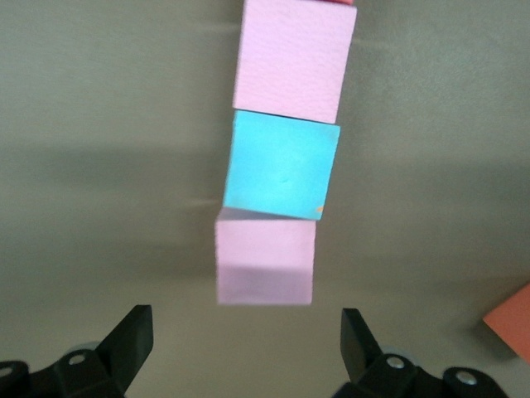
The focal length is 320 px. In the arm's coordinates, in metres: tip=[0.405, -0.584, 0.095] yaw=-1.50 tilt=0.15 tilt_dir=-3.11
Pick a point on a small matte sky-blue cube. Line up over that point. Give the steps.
Small matte sky-blue cube: pixel (282, 157)
Spot straight below the gripper: (251, 282)
Gap right in the picture ~ 0.021 m
Gap up in the picture ~ 0.080 m
Picture right, in the arm's axes = (cos(yaw), sin(yaw)) = (cos(-1.50), sin(-1.50)) = (0.071, -0.997)
Picture up, in the arm's axes = (-sin(yaw), cos(yaw)) = (0.997, 0.071)
Move = gap right * picture right + gap up * picture up = 0.021 * (0.071, -0.997) + 0.080 * (0.997, 0.071) = (0.081, -0.015) m
Target = tip + move = (0.405, -0.584) + (0.081, -0.015) = (0.486, -0.599) m
Distance to move = sqrt(0.081**2 + (-0.015)**2) = 0.082 m
Already lined up (within 0.02 m)? 0.082 >= 0.02, so no
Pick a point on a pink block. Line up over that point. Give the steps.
Pink block: pixel (295, 41)
Spot straight below the gripper: (251, 282)
Gap right in the picture ~ 0.027 m
Gap up in the picture ~ 0.141 m
Picture right, in the arm's axes = (cos(yaw), sin(yaw)) = (cos(-1.50), sin(-1.50)) = (0.071, -0.997)
Picture up, in the arm's axes = (-sin(yaw), cos(yaw)) = (0.997, 0.071)
Move = gap right * picture right + gap up * picture up = 0.027 * (0.071, -0.997) + 0.141 * (0.997, 0.071) = (0.142, -0.017) m
Target = tip + move = (0.405, -0.584) + (0.142, -0.017) = (0.547, -0.601) m
Distance to move = sqrt(0.142**2 + (-0.017)**2) = 0.143 m
Already lined up (within 0.02 m)? 0.143 >= 0.02, so no
